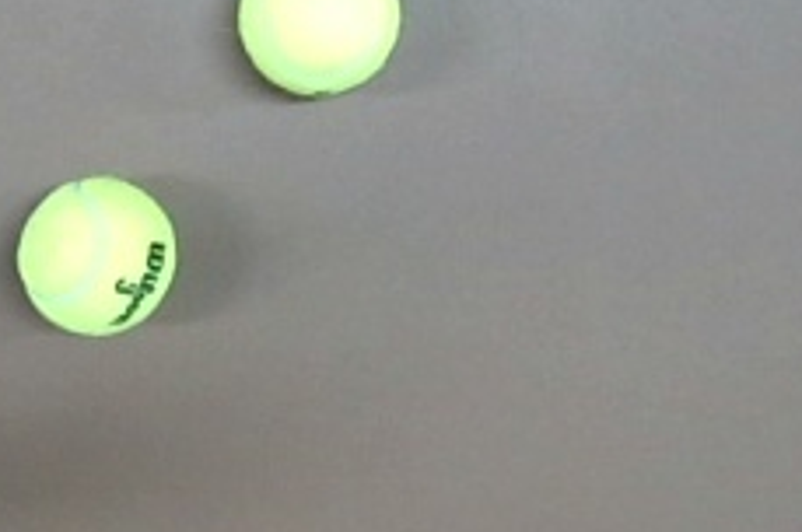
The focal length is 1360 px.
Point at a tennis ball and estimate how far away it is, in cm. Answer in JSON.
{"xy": [96, 257], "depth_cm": 56.2}
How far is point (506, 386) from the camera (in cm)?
63.4
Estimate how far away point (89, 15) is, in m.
0.608
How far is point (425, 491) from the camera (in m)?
0.642
